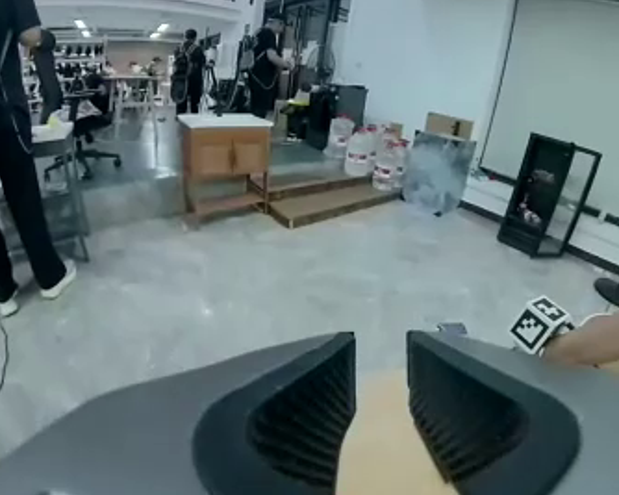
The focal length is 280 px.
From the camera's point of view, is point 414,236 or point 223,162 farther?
point 414,236

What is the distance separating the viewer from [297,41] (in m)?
4.845

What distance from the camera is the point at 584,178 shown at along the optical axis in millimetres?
1580

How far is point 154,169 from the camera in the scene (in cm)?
230.9

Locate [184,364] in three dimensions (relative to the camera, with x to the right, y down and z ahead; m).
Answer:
(-0.547, 0.503, 1.196)

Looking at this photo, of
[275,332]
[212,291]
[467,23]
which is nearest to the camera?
[275,332]

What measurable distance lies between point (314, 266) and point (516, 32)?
10.264 ft

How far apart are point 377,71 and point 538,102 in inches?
84.65

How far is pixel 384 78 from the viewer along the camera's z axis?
318.3 cm

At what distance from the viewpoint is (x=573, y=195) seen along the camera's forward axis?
1706mm

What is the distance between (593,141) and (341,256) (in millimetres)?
2682

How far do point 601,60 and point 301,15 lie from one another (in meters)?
5.352

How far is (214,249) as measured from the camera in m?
1.942

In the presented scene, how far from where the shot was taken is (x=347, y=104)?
10.085 ft

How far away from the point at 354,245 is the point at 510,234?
1.501m

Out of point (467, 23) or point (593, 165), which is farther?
point (467, 23)

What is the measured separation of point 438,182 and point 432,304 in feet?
4.933

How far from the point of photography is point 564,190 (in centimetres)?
175.4

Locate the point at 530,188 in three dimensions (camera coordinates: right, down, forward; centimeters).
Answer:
(194.3, -48.4, 192.3)

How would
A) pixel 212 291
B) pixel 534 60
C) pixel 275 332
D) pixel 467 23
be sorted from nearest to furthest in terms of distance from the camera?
pixel 275 332
pixel 212 291
pixel 534 60
pixel 467 23

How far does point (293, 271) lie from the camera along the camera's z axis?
1.787m

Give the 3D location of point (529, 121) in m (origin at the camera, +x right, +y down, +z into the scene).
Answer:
(2.250, -1.292, 2.113)

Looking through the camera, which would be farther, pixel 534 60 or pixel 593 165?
pixel 534 60
